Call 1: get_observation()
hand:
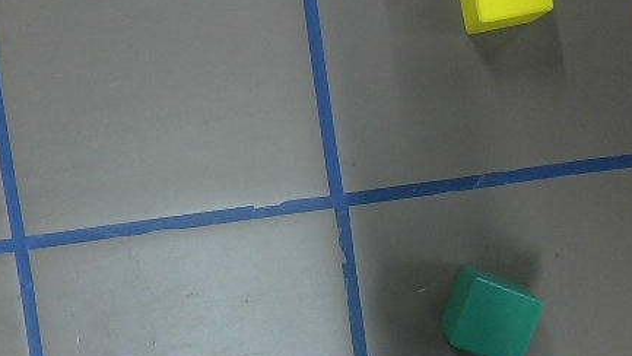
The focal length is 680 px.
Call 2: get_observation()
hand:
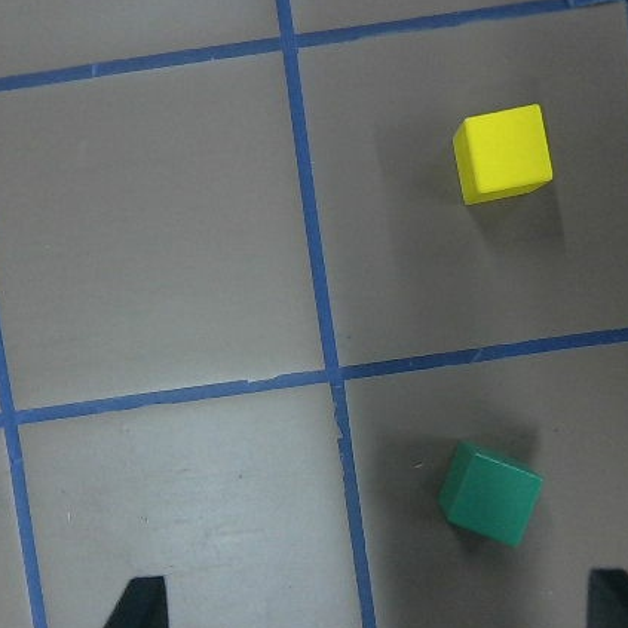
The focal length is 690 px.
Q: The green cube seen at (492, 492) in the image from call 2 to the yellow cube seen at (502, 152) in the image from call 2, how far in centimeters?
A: About 21.8 cm.
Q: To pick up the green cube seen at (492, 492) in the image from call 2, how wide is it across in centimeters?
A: About 6.2 cm.
